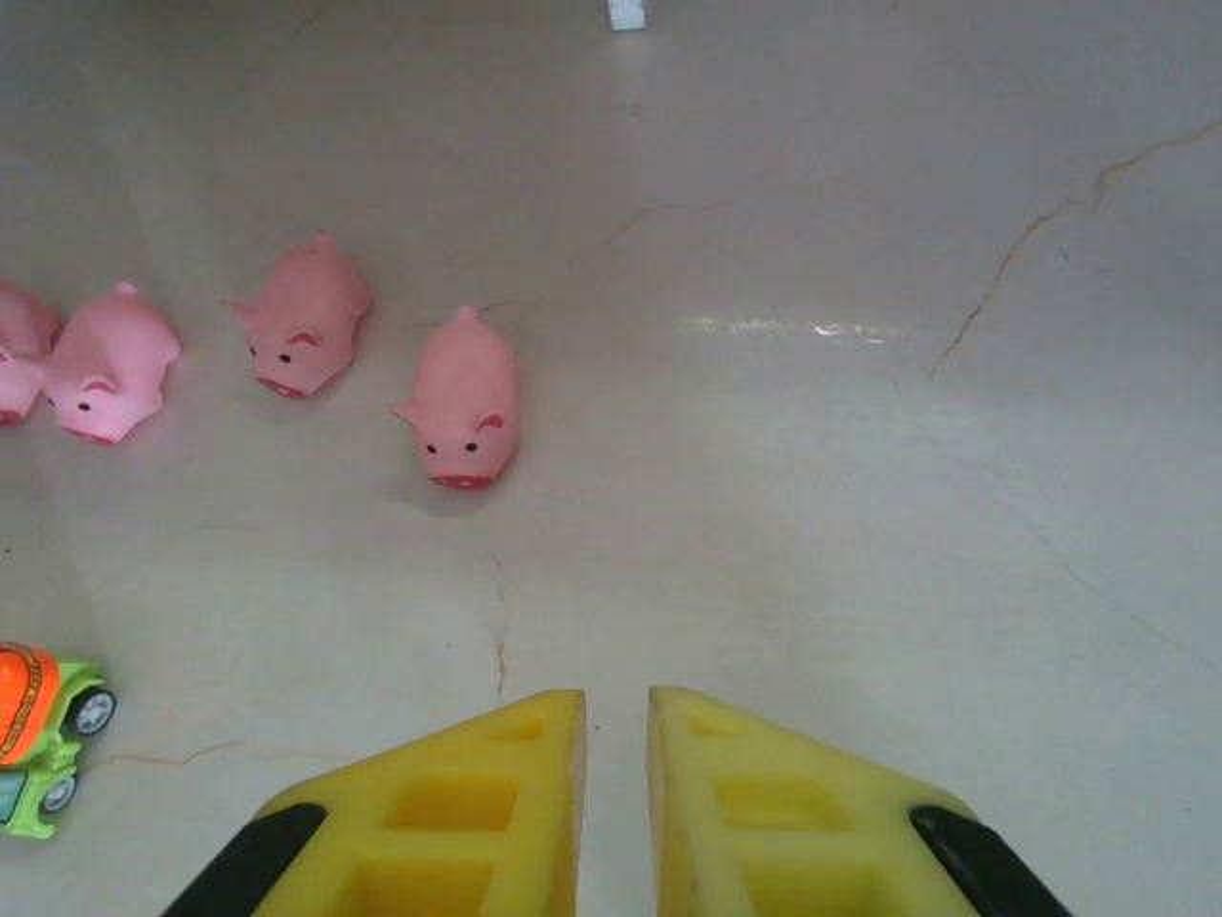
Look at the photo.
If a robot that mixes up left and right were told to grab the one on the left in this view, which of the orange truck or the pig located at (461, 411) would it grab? The pig.
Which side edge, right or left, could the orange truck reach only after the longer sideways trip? Right.
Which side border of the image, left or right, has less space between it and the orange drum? Left.
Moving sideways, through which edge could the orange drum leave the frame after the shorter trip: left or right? Left.
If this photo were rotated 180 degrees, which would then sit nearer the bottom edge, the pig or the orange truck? The pig.
